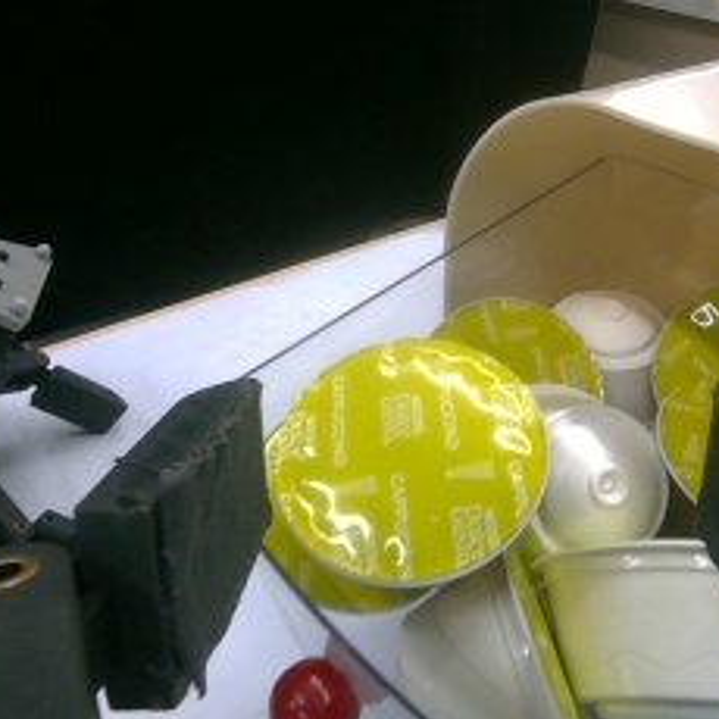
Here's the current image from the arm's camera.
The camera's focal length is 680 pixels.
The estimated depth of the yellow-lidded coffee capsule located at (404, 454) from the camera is 5.2 inches.
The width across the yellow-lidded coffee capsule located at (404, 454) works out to 2.1 inches.
